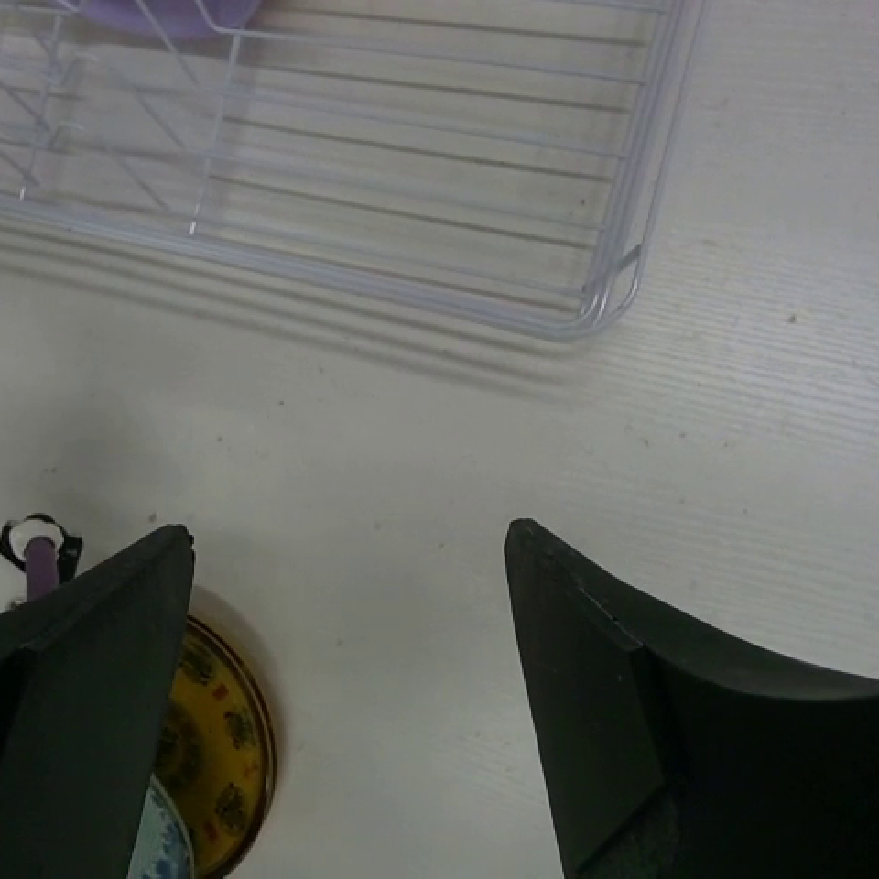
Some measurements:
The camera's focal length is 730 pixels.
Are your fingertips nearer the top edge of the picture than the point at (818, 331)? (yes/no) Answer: No.
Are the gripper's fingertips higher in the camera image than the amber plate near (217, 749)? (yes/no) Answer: Yes.
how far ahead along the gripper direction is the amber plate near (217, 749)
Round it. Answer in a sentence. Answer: In the pointing direction, the distance still to close between the jaws and the amber plate near (217, 749) is 4 cm.
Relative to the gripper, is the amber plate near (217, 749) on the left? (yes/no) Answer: yes
